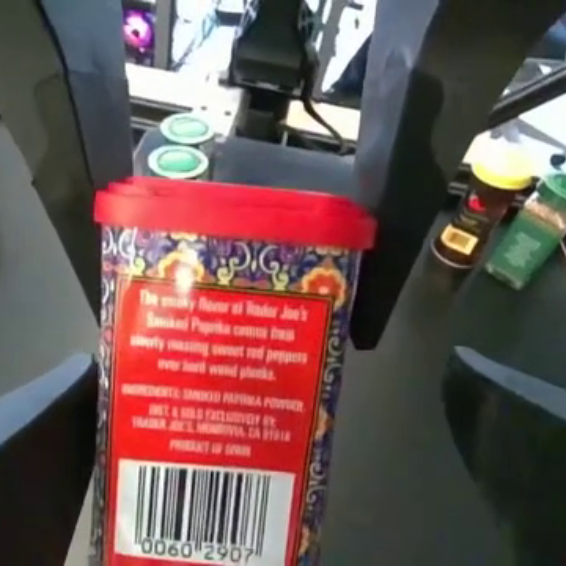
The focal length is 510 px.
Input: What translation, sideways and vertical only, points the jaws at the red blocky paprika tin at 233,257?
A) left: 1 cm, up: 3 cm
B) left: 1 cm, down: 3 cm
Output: A) left: 1 cm, up: 3 cm
